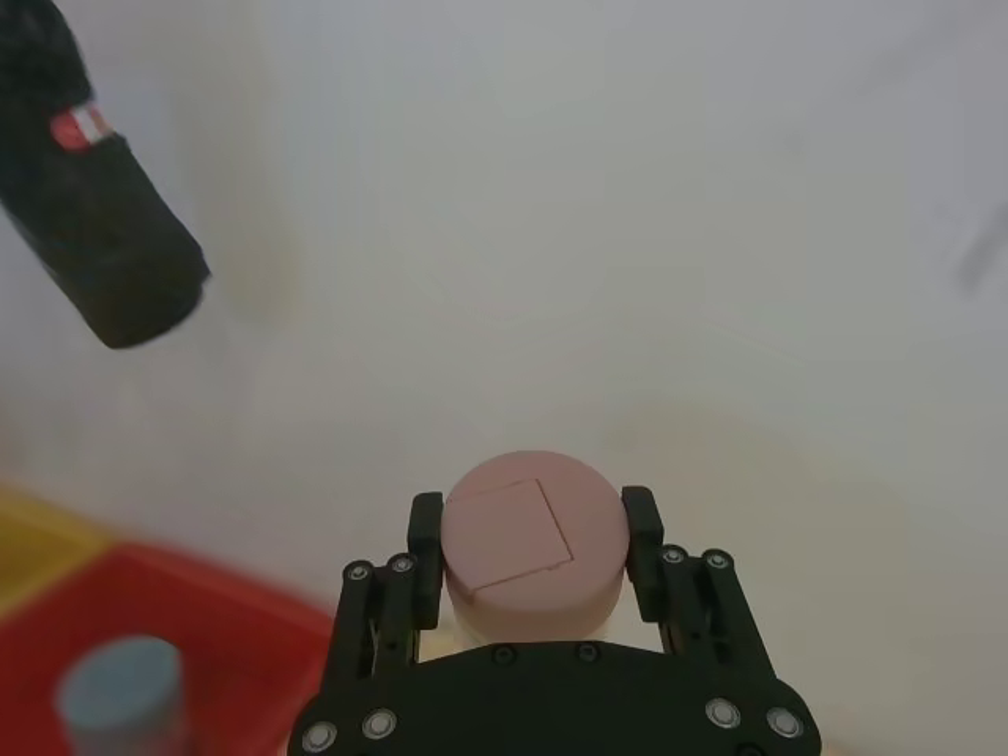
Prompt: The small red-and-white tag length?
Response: ~1.6cm

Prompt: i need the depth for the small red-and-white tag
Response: ~19.7cm

